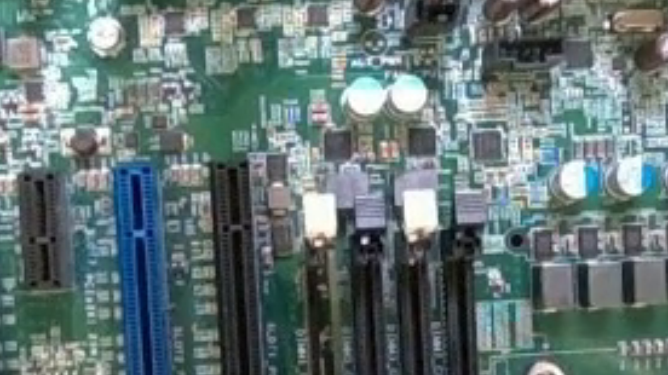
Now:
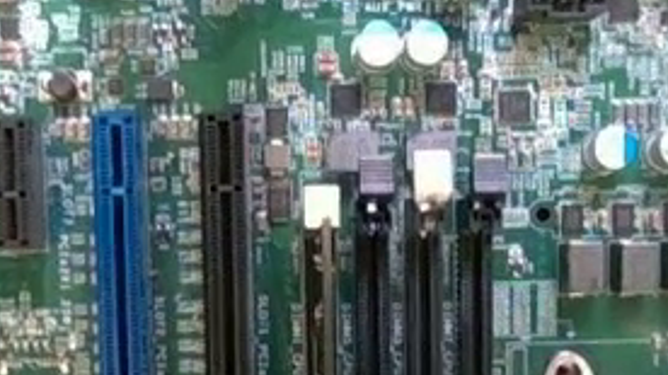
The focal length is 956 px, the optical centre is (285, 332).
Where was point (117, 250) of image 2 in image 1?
[140, 286]
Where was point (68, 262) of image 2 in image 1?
[94, 299]
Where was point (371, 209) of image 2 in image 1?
[365, 241]
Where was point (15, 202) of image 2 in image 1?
[47, 246]
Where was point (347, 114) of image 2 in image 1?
[339, 158]
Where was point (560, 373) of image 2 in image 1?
out of view
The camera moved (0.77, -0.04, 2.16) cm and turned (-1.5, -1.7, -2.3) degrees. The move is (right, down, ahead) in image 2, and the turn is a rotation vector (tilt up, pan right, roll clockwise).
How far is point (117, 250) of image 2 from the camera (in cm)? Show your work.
Same point in image 1: (140, 286)
Lens distortion: small
With the camera's turn undone = (140, 286) rotated by (1.5, 1.7, 2.3) degrees = (171, 256)
Disparity in x = 171 - 117 = 54 px
Pixels from centre = 171 - 285 = -114 px
Depth = (focal length * move right - pixels from centre * move ahead) / disparity = (956 * 0.77 - (-114) * 2.16) / 54 = (736.12 - (-246.24)) / 54 = 982.36 / 54 = 18.2 cm
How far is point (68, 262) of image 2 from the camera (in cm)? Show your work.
Same point in image 1: (94, 299)
Lens distortion: small
With the camera's turn undone = (94, 299) rotated by (1.5, 1.7, 2.3) degrees = (125, 267)
Disparity in x = 125 - 68 = 57 px
Pixels from centre = 125 - 285 = -160 px
Depth = (focal length * move right - pixels from centre * move ahead) / disparity = (956 * 0.77 - (-160) * 2.16) / 57 = (736.12 - (-345.6)) / 57 = 1081.72 / 57 = 19.0 cm
